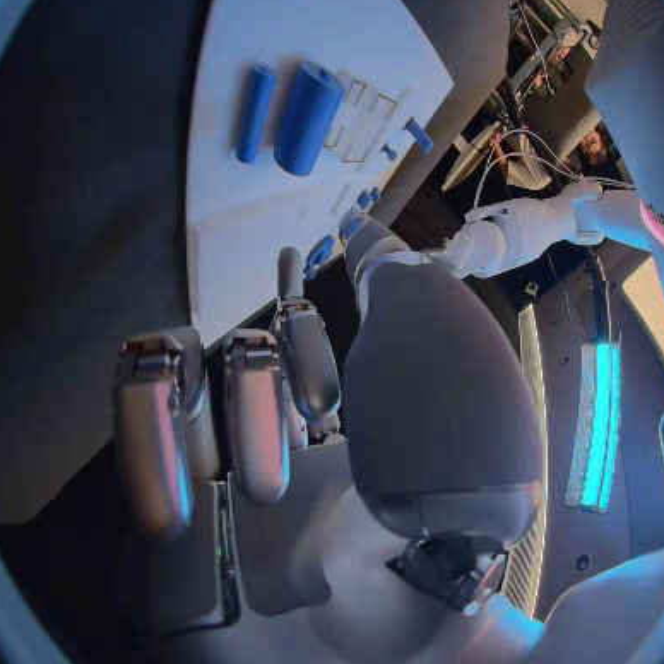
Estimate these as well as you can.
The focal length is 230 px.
the surface at (349, 106) vs the surface at (272, 88) nearer - The surface at (272, 88)
depth at the surface at (213, 344) - 34.0 centimeters
3D dist the surface at (272, 88) to the surface at (279, 218) - 14.2 centimeters
3D dist the surface at (271, 199) to the surface at (372, 76) - 13.0 centimeters
distant one of the surface at (271, 199), the surface at (279, 218) - The surface at (279, 218)
which farther the surface at (411, 91) or the surface at (372, 76) - The surface at (411, 91)
Euclidean the surface at (213, 344)–the surface at (349, 106) - 32.3 centimeters
